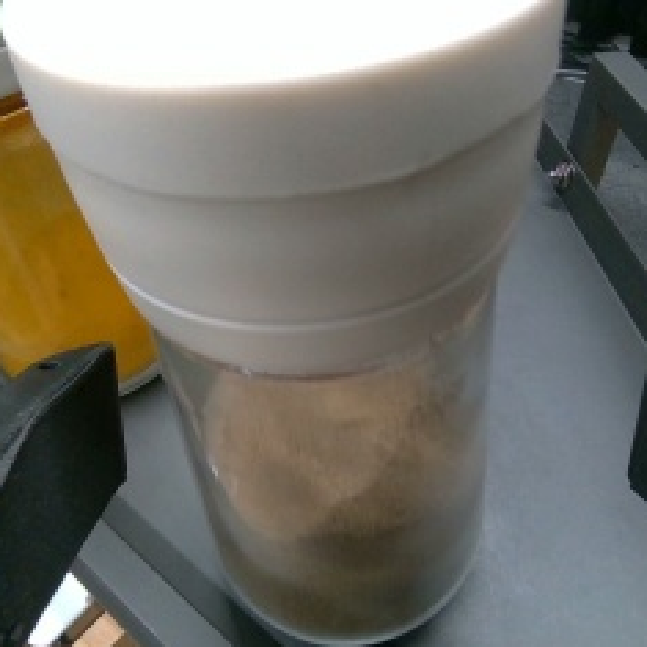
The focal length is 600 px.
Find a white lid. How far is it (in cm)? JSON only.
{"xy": [224, 97], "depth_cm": 4.8}
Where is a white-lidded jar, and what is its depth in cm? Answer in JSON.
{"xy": [290, 139], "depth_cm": 5.1}
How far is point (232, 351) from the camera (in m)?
0.072
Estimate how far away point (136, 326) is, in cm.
18.4
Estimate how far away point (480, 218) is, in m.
0.066
